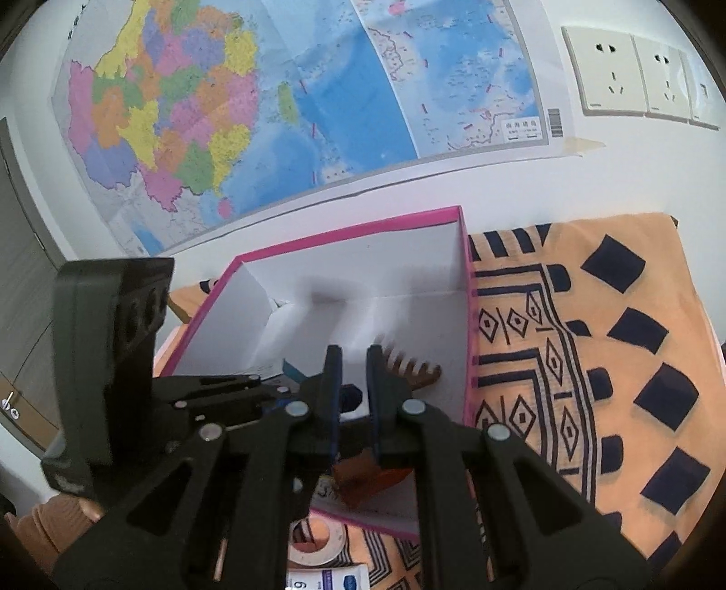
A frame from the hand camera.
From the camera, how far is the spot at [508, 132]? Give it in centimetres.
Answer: about 19.7cm
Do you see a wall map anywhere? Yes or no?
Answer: yes
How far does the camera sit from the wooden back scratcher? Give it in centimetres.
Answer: about 25.3cm
